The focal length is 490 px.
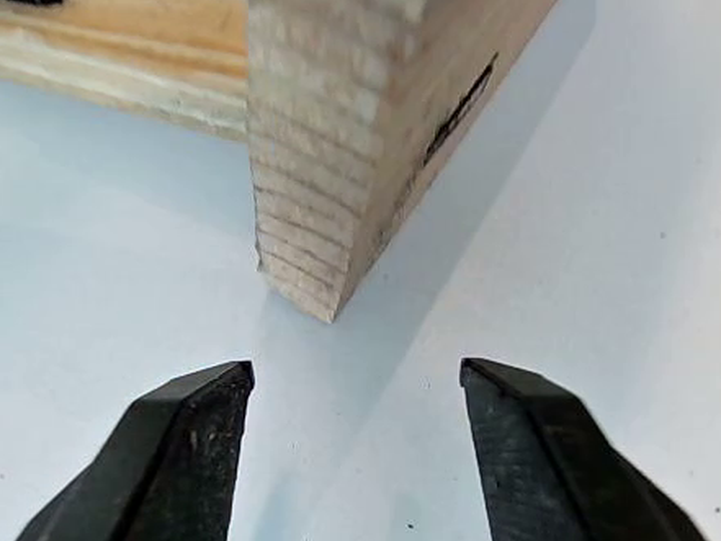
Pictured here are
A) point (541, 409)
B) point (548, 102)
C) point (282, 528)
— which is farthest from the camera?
point (548, 102)

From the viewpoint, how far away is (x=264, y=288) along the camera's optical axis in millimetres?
138

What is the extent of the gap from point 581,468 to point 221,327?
3.69 inches

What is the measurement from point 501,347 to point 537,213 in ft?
0.170

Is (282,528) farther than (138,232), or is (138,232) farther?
(138,232)

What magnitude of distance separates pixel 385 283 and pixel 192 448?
0.083m

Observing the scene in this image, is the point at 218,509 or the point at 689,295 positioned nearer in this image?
the point at 218,509

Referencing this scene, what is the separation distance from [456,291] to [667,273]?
65 mm

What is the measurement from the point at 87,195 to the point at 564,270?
14.5 centimetres

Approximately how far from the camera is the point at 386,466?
112mm

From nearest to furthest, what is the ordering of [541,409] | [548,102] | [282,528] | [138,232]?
[541,409]
[282,528]
[138,232]
[548,102]

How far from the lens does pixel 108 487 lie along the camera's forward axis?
56mm

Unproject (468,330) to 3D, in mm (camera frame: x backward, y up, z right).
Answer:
(-135, -17, 29)

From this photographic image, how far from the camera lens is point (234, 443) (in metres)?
0.088

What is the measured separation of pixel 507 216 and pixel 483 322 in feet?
0.136

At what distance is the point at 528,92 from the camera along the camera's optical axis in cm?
19.9

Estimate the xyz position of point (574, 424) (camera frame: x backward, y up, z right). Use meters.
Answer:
(-0.068, -0.021, 0.030)

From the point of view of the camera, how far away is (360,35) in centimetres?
7.4

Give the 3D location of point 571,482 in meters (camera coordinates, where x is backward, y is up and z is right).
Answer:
(-0.059, -0.026, 0.026)

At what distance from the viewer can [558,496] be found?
0.059m

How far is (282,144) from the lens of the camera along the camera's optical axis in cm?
9.3

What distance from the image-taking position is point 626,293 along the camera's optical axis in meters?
0.148
